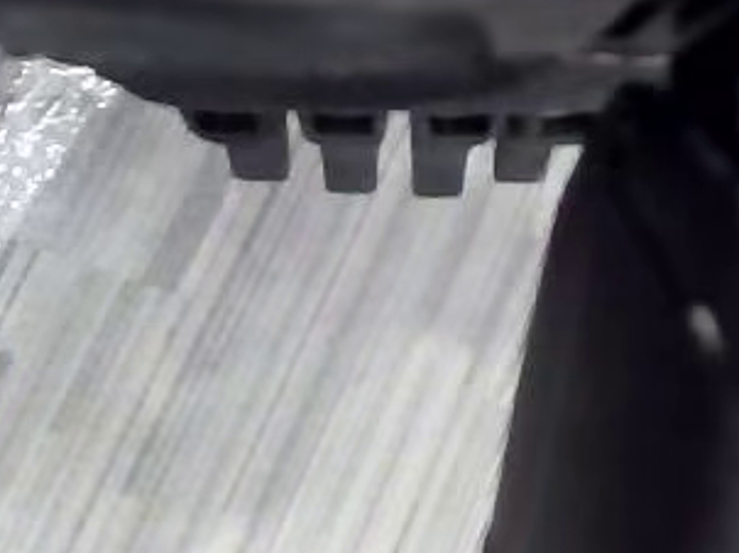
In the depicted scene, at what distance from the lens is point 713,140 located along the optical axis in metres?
0.046

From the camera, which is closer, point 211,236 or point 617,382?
point 617,382

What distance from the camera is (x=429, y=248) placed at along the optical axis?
2.339ft

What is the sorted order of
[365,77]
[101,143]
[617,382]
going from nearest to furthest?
1. [617,382]
2. [365,77]
3. [101,143]

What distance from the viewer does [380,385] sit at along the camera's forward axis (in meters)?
0.722

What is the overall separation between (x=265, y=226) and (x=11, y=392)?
0.248 m

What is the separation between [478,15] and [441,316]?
680 millimetres

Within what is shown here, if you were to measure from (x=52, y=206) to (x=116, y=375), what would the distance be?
0.154 meters

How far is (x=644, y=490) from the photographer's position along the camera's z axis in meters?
0.051

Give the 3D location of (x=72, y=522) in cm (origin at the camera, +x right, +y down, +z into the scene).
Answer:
(-25.2, 20.8, 66.3)

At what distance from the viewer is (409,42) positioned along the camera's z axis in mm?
58

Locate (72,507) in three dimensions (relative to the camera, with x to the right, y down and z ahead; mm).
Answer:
(-252, 195, 661)

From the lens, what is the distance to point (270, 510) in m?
0.712

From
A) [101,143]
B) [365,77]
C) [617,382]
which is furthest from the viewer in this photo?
[101,143]

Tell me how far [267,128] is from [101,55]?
54 mm

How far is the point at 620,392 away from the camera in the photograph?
52mm

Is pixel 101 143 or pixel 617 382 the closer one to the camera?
pixel 617 382

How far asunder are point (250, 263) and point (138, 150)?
0.138 m

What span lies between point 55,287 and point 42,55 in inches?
23.92

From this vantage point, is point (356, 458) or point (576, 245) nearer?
point (576, 245)

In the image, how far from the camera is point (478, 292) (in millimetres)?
734

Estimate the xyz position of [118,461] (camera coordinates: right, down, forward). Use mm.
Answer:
(-216, 158, 664)

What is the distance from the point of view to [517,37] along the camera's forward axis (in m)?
0.055
